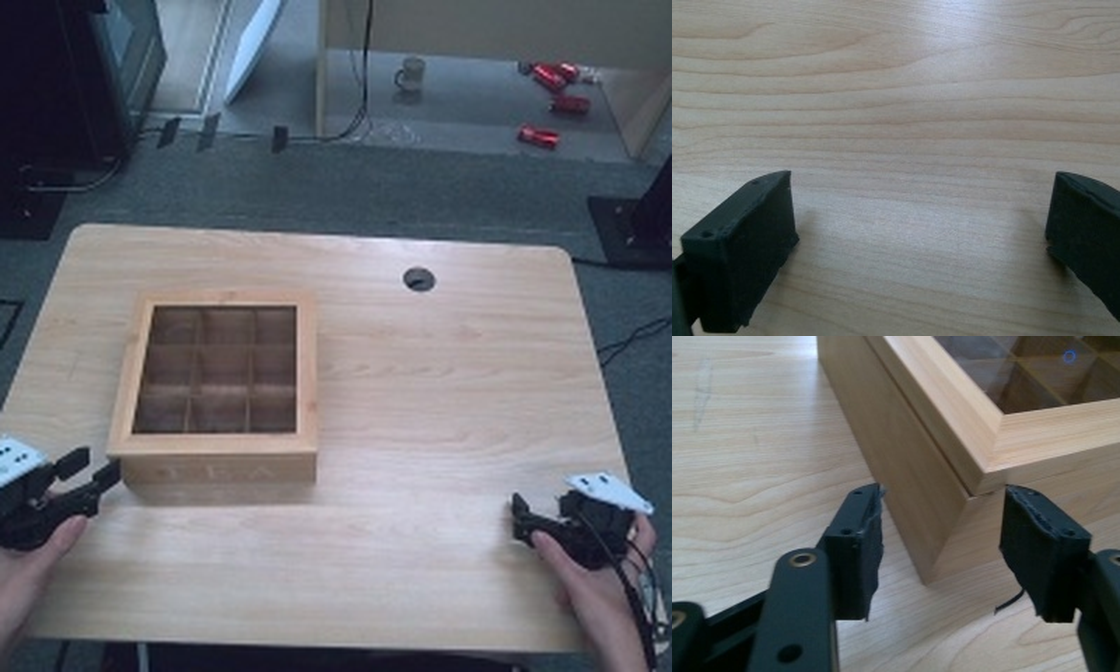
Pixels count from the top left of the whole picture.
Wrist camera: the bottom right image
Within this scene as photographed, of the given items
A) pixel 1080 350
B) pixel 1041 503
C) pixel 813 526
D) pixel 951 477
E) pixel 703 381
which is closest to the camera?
pixel 1041 503

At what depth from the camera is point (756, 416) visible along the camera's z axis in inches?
8.61

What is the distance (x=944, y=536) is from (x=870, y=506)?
45mm

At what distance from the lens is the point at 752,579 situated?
15.0cm

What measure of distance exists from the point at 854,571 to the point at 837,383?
0.19 metres

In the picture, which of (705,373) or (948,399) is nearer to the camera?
(948,399)

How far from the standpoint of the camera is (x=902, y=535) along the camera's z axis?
0.563 ft

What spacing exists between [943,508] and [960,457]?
1.01 inches

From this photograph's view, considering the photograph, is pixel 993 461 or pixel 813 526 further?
pixel 813 526

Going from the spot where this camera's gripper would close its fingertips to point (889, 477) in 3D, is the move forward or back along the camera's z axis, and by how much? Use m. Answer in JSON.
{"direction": "forward", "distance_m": 0.057}

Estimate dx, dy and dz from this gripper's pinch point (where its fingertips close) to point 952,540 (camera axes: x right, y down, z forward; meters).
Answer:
(0.008, 0.008, 0.013)

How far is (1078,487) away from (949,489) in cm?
6.4

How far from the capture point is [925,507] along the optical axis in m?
0.14

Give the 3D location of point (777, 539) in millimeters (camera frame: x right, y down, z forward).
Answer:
(-62, 19, 164)

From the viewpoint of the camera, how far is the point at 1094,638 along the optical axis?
2.50 inches

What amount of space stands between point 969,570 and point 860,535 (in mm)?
108

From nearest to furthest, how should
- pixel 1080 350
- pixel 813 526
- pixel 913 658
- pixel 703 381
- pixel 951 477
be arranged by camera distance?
pixel 951 477
pixel 913 658
pixel 813 526
pixel 1080 350
pixel 703 381

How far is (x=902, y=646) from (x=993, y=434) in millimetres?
102

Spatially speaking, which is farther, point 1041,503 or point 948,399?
point 948,399

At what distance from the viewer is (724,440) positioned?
20.1 centimetres

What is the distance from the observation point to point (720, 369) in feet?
0.81

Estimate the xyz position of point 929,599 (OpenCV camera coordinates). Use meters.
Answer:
(0.017, 0.049, 0.155)

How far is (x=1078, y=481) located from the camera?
0.13 meters

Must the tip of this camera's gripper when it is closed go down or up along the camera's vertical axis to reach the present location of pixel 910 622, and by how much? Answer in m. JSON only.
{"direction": "down", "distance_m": 0.050}

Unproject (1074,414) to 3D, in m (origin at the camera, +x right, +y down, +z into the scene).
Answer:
(0.074, -0.037, 0.121)

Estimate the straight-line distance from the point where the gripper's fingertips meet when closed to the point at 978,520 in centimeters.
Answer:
2.0

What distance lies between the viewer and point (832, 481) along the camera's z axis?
0.630 ft
